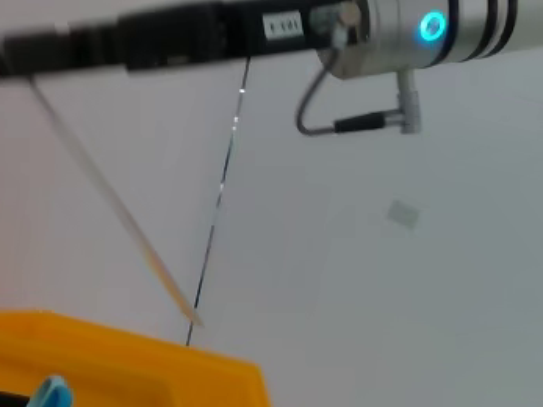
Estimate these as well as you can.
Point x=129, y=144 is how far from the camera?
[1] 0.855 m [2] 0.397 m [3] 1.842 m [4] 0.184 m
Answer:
[1] 0.855 m
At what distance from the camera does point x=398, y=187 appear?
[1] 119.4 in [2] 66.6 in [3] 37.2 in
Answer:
[3] 37.2 in
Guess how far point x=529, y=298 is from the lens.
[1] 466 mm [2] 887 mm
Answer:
[2] 887 mm
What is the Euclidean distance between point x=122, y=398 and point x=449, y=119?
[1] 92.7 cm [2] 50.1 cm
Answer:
[2] 50.1 cm
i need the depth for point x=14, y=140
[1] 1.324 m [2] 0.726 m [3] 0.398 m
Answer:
[2] 0.726 m
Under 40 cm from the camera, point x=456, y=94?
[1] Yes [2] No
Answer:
[2] No
